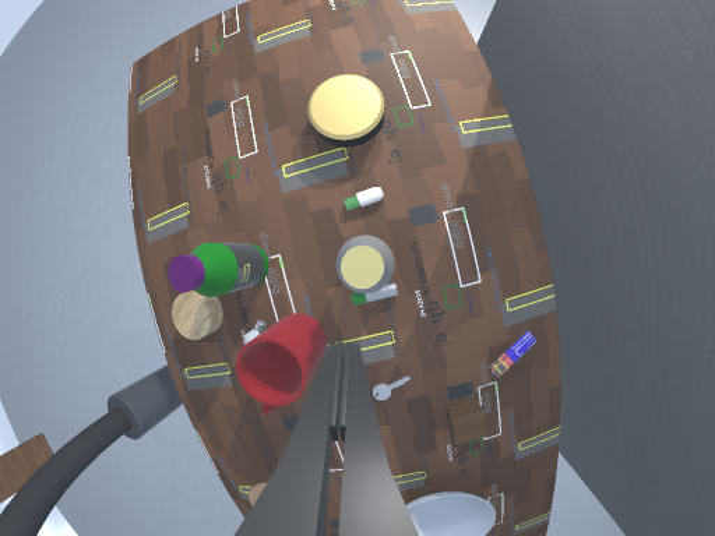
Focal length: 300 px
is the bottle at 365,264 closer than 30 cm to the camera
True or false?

True.

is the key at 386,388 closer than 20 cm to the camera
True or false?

False.

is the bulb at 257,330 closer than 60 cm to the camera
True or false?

True.

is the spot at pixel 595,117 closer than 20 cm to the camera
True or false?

False.

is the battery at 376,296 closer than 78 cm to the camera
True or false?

True.

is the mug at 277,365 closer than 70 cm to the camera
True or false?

True.

